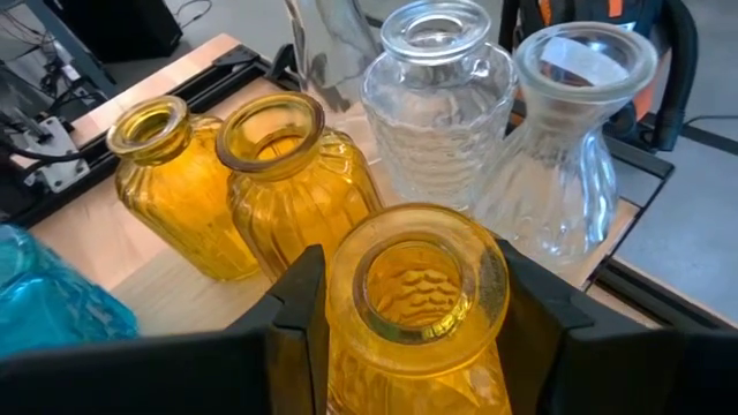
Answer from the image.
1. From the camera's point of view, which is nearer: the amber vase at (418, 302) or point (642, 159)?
the amber vase at (418, 302)
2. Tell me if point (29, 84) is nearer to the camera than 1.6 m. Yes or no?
no
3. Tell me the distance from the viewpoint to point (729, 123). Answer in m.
1.374 m
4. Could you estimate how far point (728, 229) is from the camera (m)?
1.147 m
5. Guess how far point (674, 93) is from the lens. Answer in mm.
1038 mm
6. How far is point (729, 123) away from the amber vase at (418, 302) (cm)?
187.4 cm
